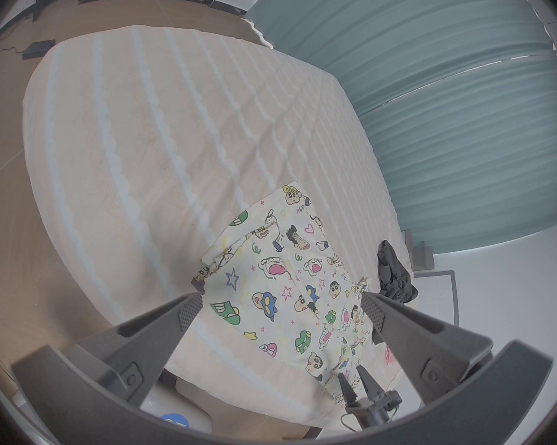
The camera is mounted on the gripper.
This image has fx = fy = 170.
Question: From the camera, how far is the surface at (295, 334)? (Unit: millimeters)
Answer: roughly 273 millimeters

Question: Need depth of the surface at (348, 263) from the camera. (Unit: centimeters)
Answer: roughly 48.0 centimeters

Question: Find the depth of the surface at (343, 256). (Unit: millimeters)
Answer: roughly 462 millimeters

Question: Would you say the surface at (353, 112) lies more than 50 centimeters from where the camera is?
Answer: yes

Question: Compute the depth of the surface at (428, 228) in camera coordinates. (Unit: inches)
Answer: roughly 56.1 inches

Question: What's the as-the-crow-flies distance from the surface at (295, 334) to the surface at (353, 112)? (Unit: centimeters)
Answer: roughly 128.0 centimeters

